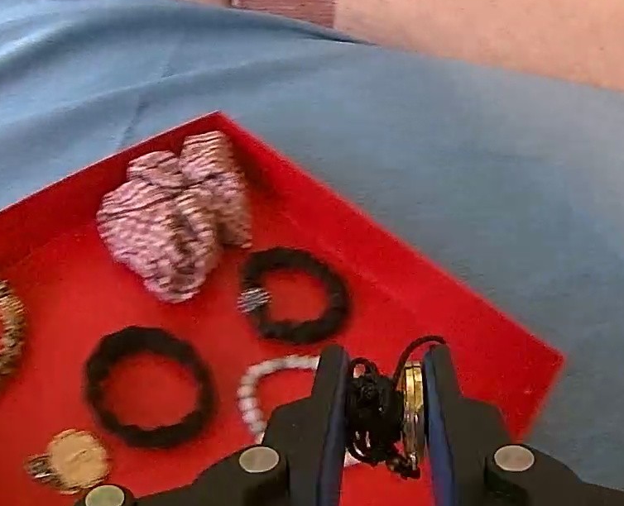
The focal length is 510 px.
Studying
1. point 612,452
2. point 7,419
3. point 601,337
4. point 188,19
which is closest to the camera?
point 7,419

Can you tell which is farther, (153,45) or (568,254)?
(153,45)

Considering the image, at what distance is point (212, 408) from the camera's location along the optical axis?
199mm

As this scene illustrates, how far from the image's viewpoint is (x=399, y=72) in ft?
1.47

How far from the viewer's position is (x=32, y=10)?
36.0 cm

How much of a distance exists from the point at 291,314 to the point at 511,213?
0.18 m

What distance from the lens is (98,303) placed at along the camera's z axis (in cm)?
22.9

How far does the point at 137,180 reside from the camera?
24.5cm

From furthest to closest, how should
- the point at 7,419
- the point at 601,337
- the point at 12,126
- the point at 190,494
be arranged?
1. the point at 12,126
2. the point at 601,337
3. the point at 7,419
4. the point at 190,494

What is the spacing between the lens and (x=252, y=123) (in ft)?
1.16

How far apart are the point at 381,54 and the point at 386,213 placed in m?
0.24

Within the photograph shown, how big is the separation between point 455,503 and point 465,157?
0.33m

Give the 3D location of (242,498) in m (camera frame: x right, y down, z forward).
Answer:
(-0.012, 0.039, 0.074)

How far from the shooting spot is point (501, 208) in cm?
33.0

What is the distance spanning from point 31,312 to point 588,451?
278 mm

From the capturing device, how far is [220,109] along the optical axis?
0.36 meters

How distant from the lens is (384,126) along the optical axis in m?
0.38

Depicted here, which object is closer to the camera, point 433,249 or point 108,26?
point 433,249

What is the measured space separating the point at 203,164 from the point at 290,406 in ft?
0.59

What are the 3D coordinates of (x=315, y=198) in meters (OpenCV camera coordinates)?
(0.002, -0.029, 0.269)

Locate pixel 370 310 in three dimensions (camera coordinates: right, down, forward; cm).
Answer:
(2.9, 2.9, 25.5)

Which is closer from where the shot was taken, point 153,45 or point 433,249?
point 433,249

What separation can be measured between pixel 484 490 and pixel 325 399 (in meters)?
0.04
